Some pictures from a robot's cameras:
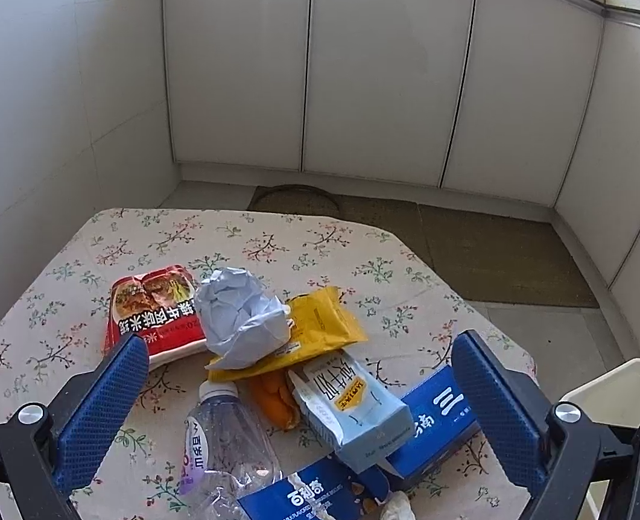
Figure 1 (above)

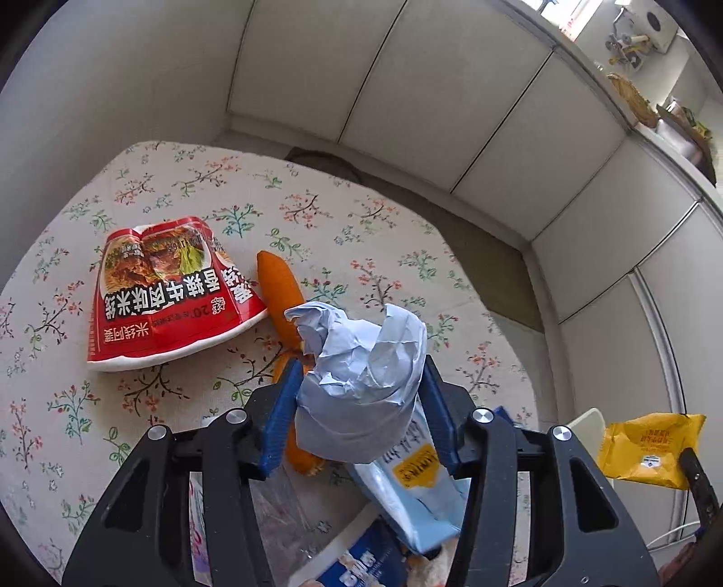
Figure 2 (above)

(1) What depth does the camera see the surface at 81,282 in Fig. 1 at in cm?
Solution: 37.9cm
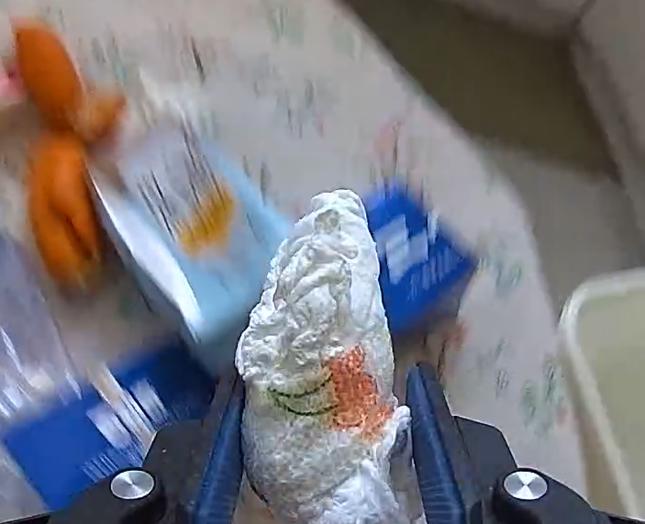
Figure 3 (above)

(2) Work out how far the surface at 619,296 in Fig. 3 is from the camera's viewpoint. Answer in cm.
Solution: 34.8cm
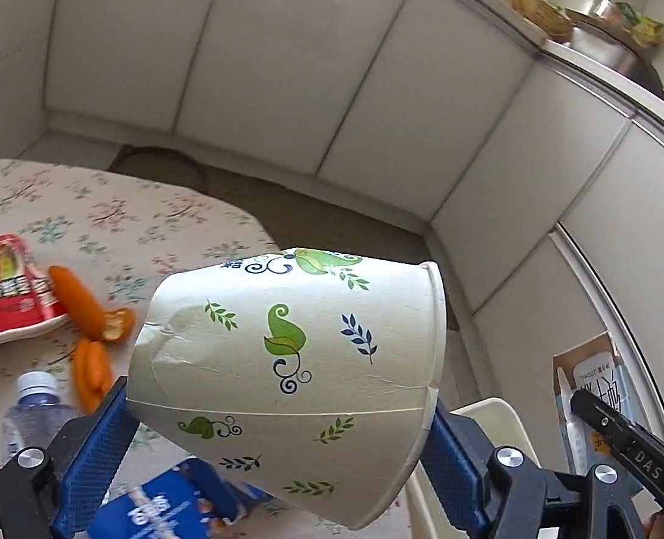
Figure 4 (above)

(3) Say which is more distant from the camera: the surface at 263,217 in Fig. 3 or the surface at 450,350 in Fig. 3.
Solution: the surface at 450,350 in Fig. 3
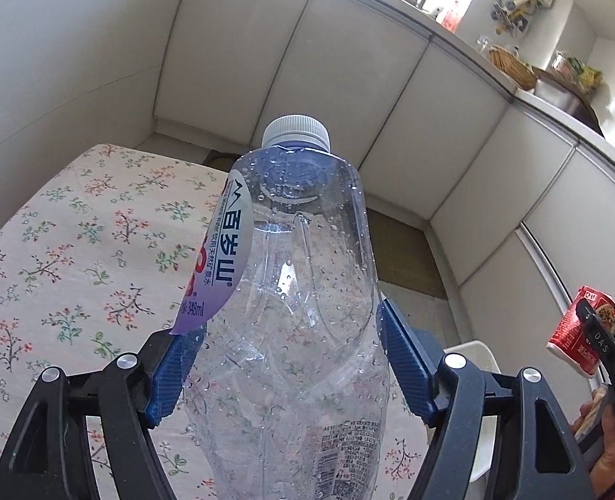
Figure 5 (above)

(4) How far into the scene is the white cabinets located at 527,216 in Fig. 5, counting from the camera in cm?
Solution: 66.2cm
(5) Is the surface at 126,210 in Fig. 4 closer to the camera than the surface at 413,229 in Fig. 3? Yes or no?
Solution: no
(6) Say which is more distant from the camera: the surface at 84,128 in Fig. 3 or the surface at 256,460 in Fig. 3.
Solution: the surface at 84,128 in Fig. 3
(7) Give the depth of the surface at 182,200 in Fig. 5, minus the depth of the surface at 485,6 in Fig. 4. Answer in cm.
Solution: -31.5cm
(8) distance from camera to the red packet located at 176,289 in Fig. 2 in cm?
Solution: 13.7cm
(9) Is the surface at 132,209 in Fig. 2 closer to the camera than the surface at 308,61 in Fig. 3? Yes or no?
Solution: yes
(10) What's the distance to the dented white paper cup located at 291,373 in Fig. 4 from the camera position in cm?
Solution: 8.9cm
